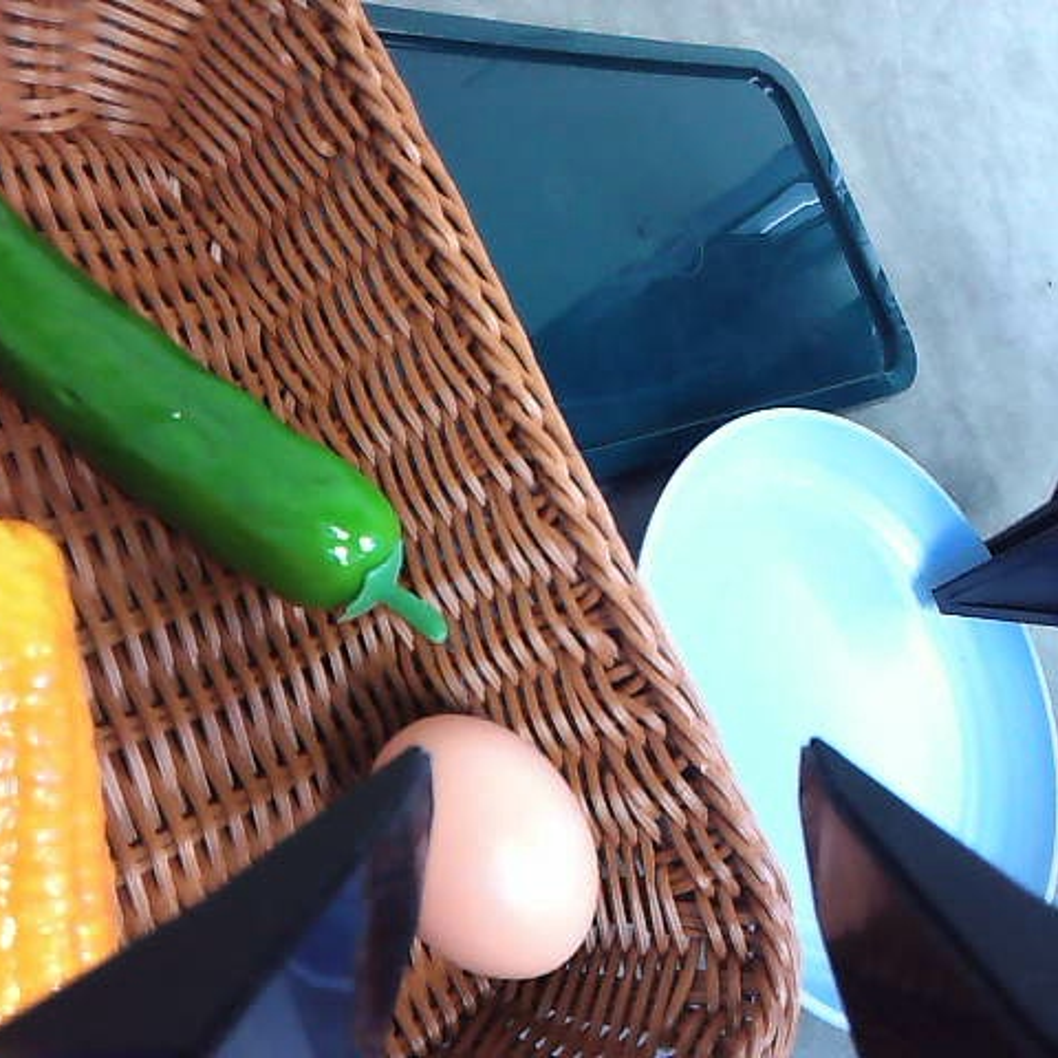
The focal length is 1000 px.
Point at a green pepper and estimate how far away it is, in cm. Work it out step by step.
Pixel: (276, 505)
Edge pixels: (89, 459), (181, 349)
Size in pixels = sqrt((181 - 89)^2 + (459 - 349)^2) = 143 px
Physical size ≈ 3.0 cm
Distance = focal length * physical size / size in pixels = 1000 * 3.0 / 143 = 21.0 cm
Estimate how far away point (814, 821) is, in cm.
11.5
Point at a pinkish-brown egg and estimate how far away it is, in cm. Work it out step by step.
Pixel: (510, 865)
Edge pixels: (464, 718), (528, 976)
Size in pixels = sqrt((528 - 464)^2 + (976 - 718)^2) = 266 px
Physical size ≈ 5.6 cm
Distance = focal length * physical size / size in pixels = 1000 * 5.6 / 266 = 21.1 cm
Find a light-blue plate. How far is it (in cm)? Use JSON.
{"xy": [801, 545], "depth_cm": 36.9}
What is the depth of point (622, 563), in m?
0.235
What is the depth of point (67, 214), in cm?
23.7
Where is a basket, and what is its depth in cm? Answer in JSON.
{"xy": [228, 159], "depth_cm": 25.3}
